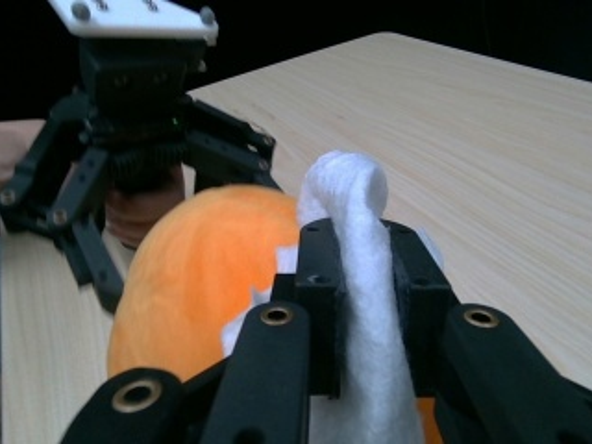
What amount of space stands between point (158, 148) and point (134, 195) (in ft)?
0.108

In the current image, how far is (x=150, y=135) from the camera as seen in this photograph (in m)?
0.221

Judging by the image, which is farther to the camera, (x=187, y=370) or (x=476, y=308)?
(x=187, y=370)

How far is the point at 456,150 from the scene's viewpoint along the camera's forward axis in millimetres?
367

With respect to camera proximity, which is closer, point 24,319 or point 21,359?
point 21,359

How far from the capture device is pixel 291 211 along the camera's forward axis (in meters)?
0.150

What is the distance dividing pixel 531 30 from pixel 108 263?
1706 mm

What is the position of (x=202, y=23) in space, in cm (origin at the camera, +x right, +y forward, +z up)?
(-4.7, 20.3, 10.0)

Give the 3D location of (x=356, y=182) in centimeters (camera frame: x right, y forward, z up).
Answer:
(1.6, 10.6, 1.1)

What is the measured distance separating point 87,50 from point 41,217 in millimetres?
80

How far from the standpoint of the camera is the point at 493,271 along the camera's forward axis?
0.250 metres

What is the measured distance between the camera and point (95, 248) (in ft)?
0.549

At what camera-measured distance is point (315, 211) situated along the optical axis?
5.19 inches

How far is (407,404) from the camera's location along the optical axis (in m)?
0.075

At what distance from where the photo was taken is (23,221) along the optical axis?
17.4cm

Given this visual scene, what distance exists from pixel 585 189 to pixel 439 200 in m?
0.111

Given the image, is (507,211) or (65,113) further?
(507,211)
